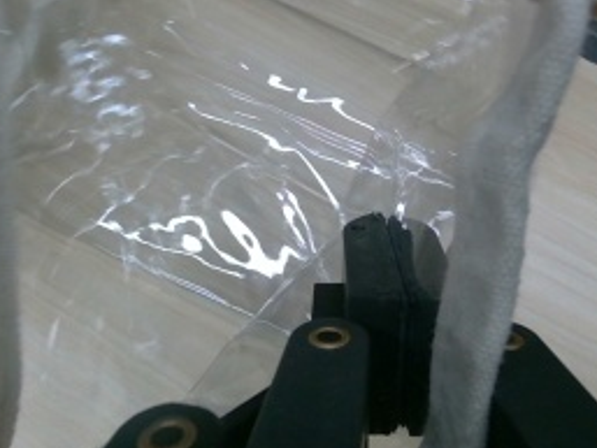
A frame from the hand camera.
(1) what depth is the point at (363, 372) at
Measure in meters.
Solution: Roughly 0.067 m.
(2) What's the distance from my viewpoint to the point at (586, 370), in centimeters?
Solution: Maybe 22.5 cm.
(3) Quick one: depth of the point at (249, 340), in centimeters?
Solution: Somewhere near 24.0 cm.
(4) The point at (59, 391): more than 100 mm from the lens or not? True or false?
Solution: true
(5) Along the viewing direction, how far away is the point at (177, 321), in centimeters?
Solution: Maybe 24.5 cm.
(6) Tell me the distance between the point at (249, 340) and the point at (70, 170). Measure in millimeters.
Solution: It comes to 131 mm.
